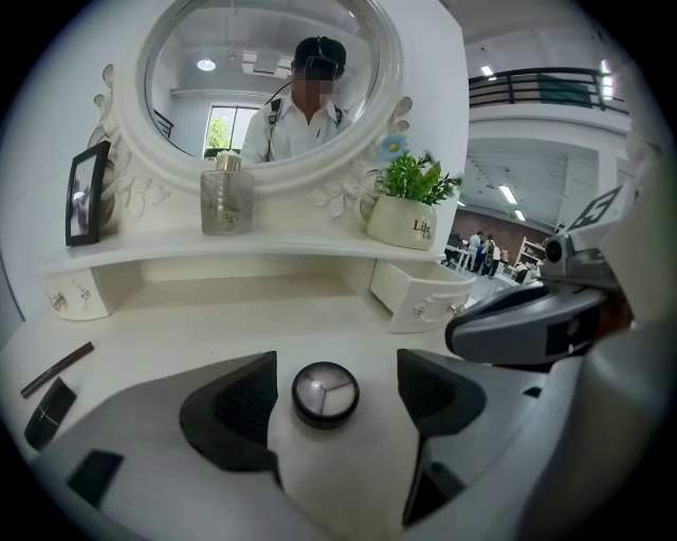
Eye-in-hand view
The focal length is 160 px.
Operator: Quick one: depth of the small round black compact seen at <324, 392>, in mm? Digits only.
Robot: 99
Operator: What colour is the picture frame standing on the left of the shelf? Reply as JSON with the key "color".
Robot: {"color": "black"}
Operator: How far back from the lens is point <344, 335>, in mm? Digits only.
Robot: 181
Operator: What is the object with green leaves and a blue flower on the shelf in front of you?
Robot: A potted plant
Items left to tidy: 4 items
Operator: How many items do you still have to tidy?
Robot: 4 items
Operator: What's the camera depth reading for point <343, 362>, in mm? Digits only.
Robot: 146
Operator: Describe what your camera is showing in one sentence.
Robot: A gripper is open around a round black compact on a white vanity table with an oval mirror, a potted plant, a glass bottle and a picture frame, while a person is reflected in the mirror.
